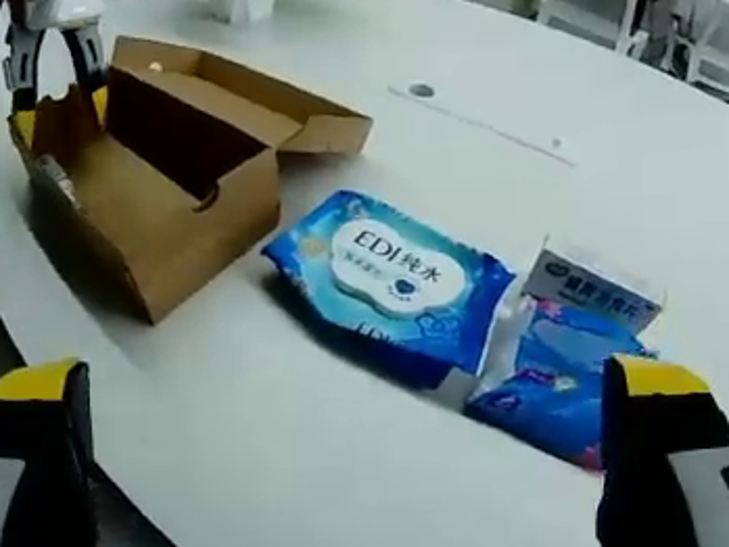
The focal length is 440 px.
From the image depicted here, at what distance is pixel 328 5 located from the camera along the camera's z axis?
2.850 feet

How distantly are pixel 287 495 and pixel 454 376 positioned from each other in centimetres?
14.9

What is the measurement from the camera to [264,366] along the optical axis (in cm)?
32.0

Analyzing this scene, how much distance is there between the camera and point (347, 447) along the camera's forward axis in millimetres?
287

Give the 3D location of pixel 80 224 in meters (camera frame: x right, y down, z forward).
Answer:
(-0.230, -0.029, 0.304)

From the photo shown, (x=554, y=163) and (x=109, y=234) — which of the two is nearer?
(x=109, y=234)

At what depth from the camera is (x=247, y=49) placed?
0.678 meters

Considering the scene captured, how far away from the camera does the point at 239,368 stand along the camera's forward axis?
1.037ft

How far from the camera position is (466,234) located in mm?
423

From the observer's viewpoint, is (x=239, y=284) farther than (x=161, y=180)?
No

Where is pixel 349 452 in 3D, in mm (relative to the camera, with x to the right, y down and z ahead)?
(-9, 123, 284)

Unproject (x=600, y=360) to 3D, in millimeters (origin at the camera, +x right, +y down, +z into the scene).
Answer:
(162, 68, 274)

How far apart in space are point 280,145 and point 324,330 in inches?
6.14

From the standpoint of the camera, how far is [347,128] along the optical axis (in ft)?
1.353

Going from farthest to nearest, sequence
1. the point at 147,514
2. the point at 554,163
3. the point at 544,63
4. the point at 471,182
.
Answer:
the point at 544,63
the point at 554,163
the point at 471,182
the point at 147,514

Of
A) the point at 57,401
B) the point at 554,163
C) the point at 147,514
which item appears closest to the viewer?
the point at 57,401

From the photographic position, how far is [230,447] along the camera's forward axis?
277mm

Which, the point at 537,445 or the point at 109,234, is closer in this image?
the point at 537,445

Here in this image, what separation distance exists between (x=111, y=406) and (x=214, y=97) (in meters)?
0.385

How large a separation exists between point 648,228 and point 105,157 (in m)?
0.658

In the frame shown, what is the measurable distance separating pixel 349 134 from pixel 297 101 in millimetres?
117

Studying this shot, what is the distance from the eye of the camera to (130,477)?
24.9 cm

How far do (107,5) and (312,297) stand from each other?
109.8 centimetres
